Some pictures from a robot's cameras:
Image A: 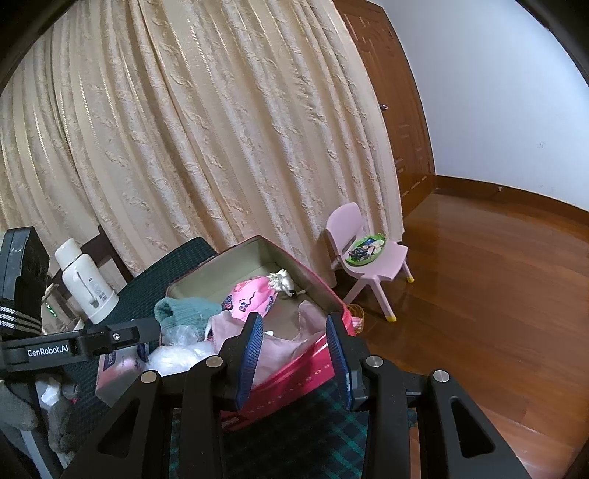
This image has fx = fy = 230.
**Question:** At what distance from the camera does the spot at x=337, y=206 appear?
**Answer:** 111 centimetres

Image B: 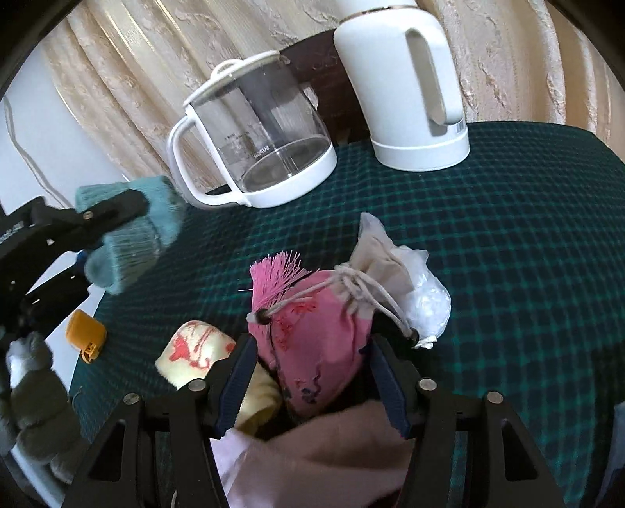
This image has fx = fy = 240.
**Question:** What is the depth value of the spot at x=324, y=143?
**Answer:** 27 centimetres

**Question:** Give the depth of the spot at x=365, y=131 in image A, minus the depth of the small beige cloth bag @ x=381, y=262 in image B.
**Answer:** 95 centimetres

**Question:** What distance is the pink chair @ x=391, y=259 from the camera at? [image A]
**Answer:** 100 centimetres

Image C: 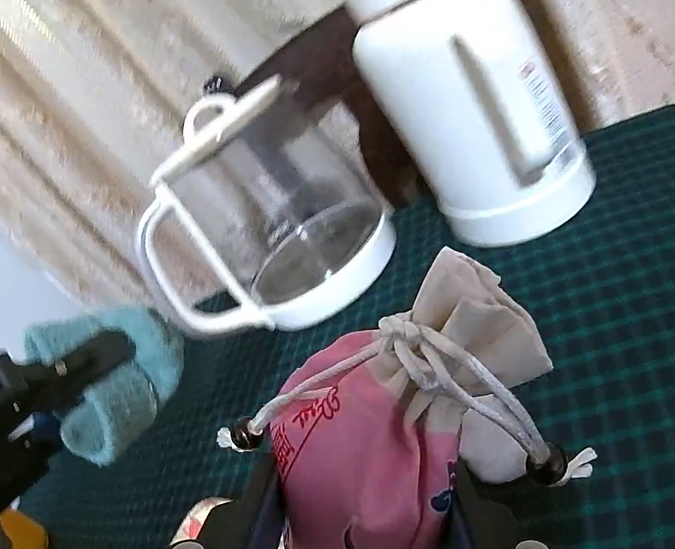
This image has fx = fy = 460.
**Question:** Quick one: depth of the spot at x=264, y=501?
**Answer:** 9 centimetres

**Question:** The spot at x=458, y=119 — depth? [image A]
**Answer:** 136 centimetres

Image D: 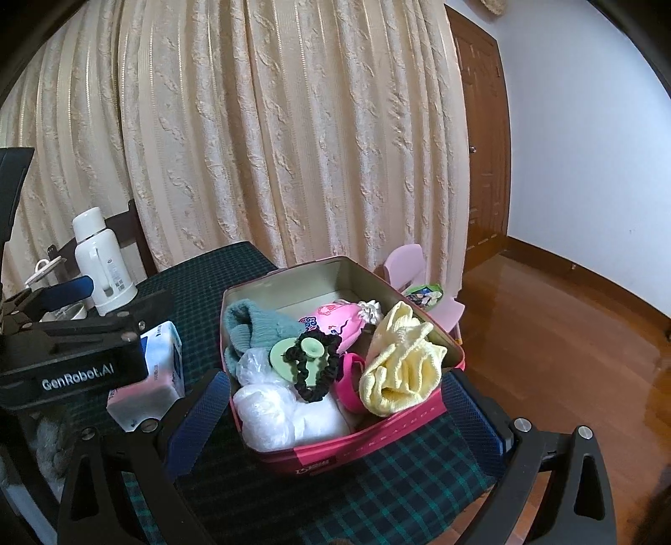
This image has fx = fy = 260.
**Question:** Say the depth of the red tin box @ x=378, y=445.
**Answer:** 17 centimetres

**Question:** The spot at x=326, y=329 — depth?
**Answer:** 25 centimetres

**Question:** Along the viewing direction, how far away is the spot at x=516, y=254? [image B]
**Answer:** 13 centimetres

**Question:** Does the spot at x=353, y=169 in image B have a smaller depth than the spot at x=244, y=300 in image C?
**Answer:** yes

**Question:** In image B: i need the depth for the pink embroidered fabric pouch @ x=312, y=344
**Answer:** 12 centimetres

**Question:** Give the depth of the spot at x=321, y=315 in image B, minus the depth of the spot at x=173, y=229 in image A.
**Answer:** -63 centimetres

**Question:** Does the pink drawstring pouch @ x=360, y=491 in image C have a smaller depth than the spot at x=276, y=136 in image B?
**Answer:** yes

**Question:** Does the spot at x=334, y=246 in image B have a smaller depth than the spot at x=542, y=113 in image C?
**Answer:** yes

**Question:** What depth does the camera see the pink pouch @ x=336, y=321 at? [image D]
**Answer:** 26 centimetres

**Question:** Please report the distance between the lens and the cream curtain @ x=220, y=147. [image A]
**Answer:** 72 centimetres

